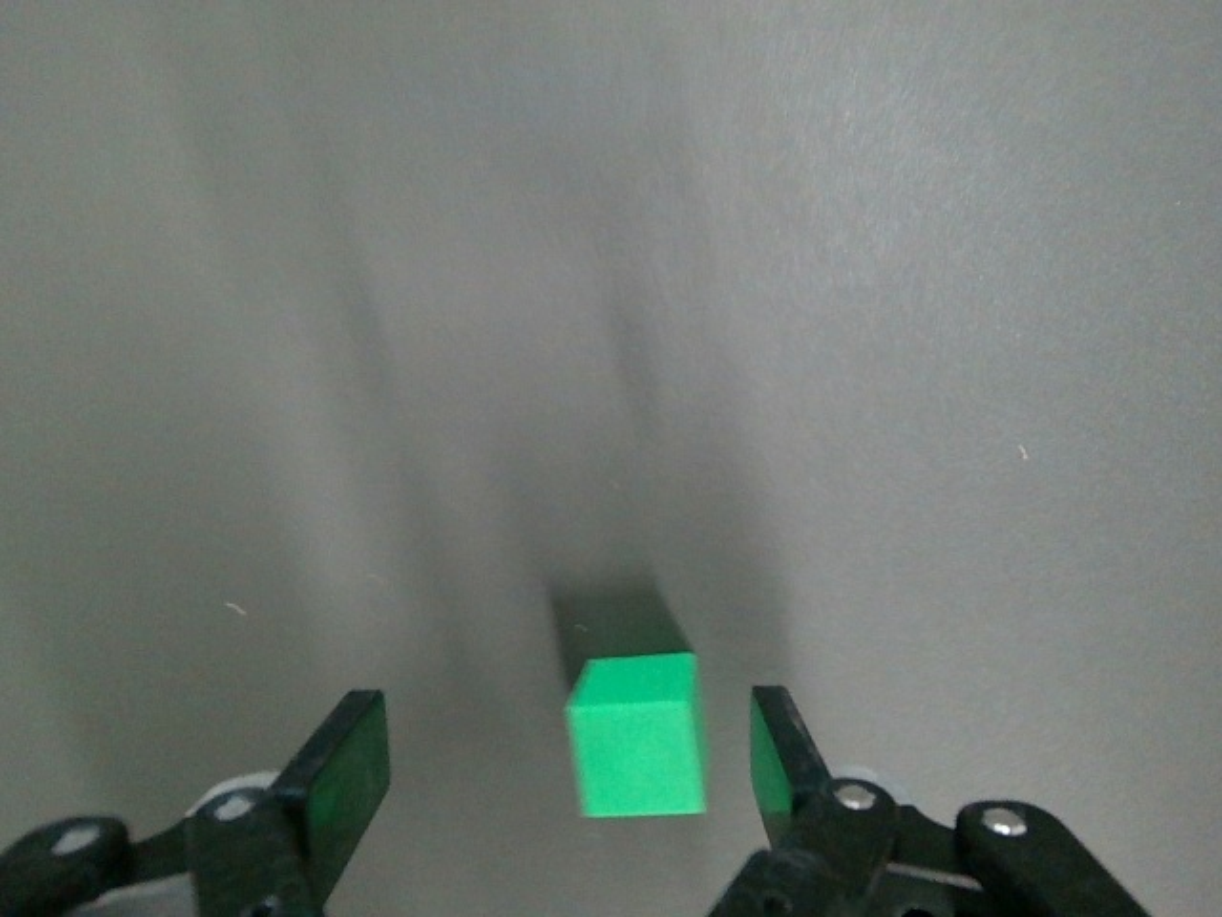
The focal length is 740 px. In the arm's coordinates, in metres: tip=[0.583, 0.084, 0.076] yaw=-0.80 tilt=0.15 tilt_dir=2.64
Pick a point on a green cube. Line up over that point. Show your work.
Green cube: pixel (640, 732)
Spot straight below the gripper: (619, 627)
Error right in the picture ≈ 0.010 m
Error up in the picture ≈ -0.018 m
Picture right, in the arm's axes = (cos(yaw), sin(yaw)) = (cos(-0.80), sin(-0.80)) = (0.697, -0.717)
Picture up, in the arm's axes = (-sin(yaw), cos(yaw)) = (0.717, 0.697)
Move = error right × picture right + error up × picture up = 0.010 × (0.697, -0.717) + (-0.018) × (0.717, 0.697) = (-0.006, -0.020) m
New position = tip + move = (0.583, 0.084) + (-0.006, -0.020) = (0.577, 0.064) m
Length of the move = √((-0.006)² + (-0.020)²) = 0.021 m
Lined up before moving (within 0.02 m)? 0.021 ≥ 0.02, so no
